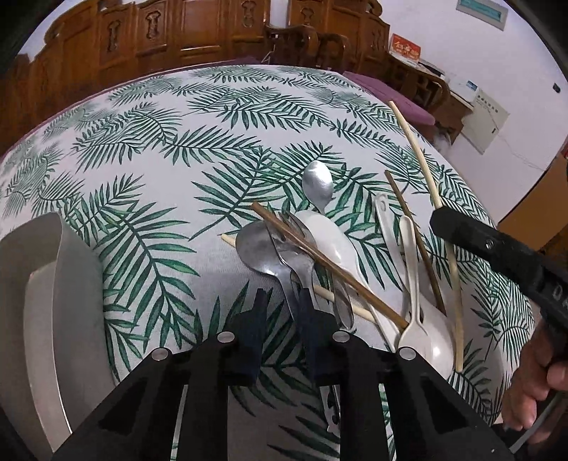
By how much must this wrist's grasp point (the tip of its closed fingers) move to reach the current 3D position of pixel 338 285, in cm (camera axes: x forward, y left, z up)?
(0.9, -3.7, 0.5)

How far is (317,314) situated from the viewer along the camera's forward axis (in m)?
0.097

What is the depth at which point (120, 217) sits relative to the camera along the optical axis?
0.479 feet

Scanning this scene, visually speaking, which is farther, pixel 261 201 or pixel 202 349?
pixel 261 201

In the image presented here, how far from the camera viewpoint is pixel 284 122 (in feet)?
0.829

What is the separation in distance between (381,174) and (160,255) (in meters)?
0.235

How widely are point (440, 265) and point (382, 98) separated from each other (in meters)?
0.836

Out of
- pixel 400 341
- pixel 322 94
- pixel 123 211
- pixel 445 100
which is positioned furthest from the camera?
pixel 445 100

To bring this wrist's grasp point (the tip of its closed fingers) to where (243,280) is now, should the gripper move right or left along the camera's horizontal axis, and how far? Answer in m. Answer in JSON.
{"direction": "left", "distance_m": 0.026}

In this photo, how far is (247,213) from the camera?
16.7 centimetres

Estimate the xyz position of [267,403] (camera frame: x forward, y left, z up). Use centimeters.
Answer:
(9.9, 1.0, -9.3)

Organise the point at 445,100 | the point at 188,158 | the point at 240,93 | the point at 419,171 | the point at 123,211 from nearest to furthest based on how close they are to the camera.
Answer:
the point at 123,211 < the point at 188,158 < the point at 419,171 < the point at 240,93 < the point at 445,100

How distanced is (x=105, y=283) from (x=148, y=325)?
0.163ft

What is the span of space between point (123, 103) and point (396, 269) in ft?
1.623

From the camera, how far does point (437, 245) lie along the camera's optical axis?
184 mm

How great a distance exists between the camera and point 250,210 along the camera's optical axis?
16.9 cm

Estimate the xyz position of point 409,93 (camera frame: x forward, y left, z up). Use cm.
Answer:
(90.7, -74.0, 87.1)

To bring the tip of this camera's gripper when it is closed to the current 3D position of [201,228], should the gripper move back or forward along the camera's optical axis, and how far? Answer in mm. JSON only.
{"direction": "forward", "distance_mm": 22}

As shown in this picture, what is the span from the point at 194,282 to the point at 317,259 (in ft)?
0.267

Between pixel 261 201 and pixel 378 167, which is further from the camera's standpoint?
pixel 378 167

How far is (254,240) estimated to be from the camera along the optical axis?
148 mm

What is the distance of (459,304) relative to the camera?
0.334ft

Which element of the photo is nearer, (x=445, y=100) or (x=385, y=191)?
(x=385, y=191)

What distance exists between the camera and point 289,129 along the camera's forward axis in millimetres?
244

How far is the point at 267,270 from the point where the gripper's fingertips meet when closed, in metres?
0.021

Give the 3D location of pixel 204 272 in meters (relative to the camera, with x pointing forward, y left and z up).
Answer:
(0.136, 0.052, -0.020)
